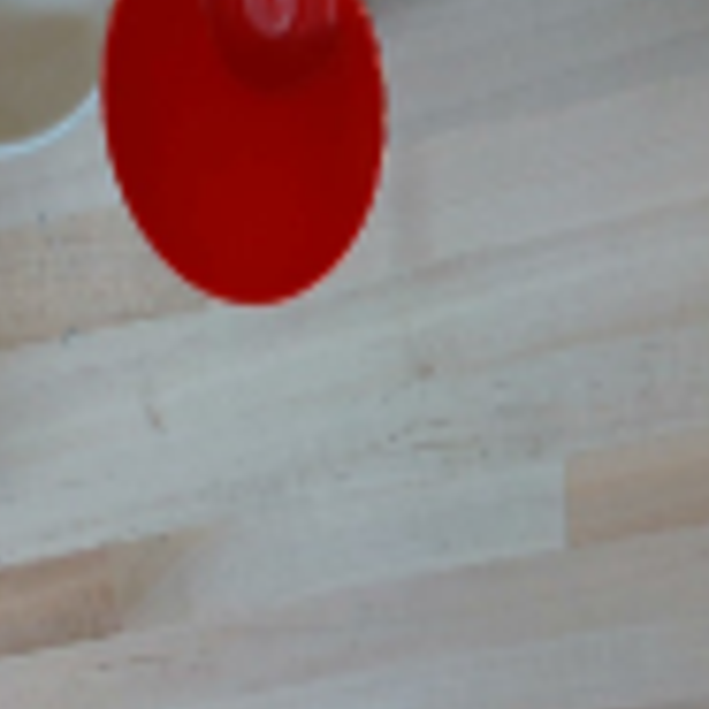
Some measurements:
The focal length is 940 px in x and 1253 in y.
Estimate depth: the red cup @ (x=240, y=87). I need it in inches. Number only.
14.1

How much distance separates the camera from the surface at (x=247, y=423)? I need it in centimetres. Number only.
37.8

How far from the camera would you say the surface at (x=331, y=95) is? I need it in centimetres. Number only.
33.8

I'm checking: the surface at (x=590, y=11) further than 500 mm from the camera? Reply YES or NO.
NO

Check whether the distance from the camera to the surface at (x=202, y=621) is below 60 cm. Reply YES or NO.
YES

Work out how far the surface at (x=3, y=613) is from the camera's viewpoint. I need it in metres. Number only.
0.406

